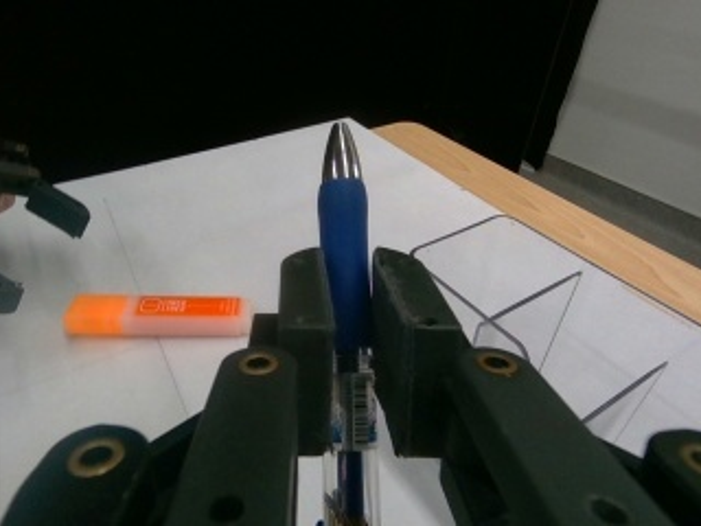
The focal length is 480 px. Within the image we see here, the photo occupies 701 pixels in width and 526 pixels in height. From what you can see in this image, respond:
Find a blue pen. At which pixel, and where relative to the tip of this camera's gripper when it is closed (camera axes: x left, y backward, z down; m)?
(345, 207), offset (-0.001, 0.020, -0.017)

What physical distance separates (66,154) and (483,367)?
1061 millimetres

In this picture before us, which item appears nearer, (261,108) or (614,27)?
(261,108)

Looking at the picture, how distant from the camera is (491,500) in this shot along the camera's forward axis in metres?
0.065

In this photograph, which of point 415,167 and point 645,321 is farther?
point 415,167

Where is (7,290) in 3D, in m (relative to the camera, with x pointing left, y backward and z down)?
(0.179, -0.232, 0.014)

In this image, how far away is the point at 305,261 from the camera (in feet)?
0.311

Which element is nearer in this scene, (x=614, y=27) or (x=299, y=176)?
(x=299, y=176)

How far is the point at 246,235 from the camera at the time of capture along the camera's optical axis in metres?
0.382

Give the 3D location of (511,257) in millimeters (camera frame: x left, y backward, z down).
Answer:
(-73, -227, -3)

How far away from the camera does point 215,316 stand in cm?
28.7

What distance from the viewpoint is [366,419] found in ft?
0.300

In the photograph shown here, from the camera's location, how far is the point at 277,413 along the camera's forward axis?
0.059 meters

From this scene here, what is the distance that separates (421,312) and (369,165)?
418 millimetres

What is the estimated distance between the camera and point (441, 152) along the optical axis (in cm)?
55.6

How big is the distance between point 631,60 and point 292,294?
1761 mm

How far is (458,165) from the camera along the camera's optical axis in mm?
534

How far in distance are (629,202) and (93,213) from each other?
169.1 cm

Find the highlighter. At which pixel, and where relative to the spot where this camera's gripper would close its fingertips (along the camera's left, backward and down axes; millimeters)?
(156,316), offset (117, -170, 27)

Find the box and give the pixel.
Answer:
[522,318]
